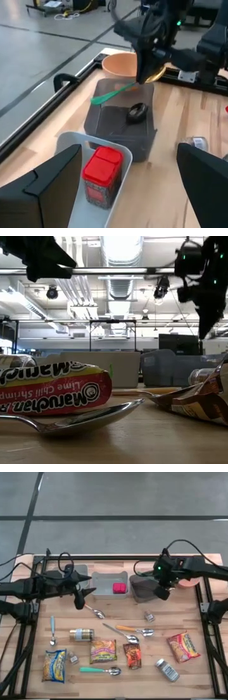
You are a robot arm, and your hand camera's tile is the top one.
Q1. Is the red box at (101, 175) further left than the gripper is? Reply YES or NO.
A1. YES

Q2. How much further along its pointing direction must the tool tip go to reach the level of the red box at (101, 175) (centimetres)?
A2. 15.4 centimetres

